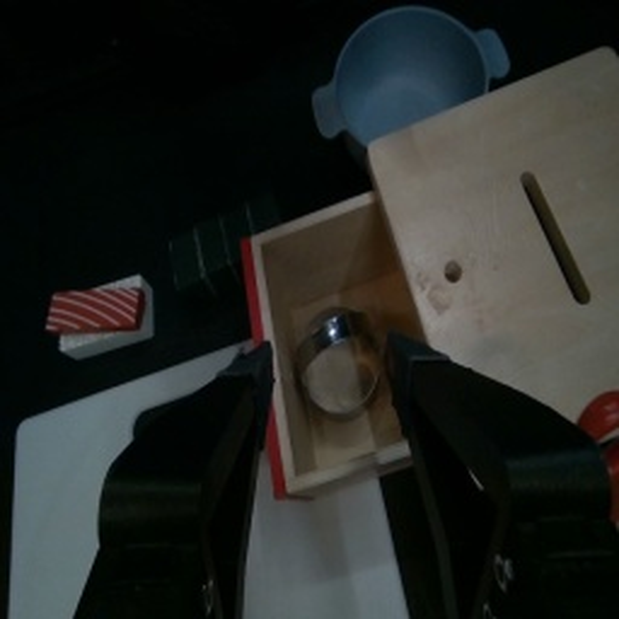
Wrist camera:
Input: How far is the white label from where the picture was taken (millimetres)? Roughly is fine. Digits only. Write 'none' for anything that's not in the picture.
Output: none
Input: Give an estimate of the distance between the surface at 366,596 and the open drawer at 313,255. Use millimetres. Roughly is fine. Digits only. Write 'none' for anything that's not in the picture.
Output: 178
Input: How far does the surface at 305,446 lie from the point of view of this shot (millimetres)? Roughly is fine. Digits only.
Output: 244
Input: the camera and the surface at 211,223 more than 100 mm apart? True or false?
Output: True
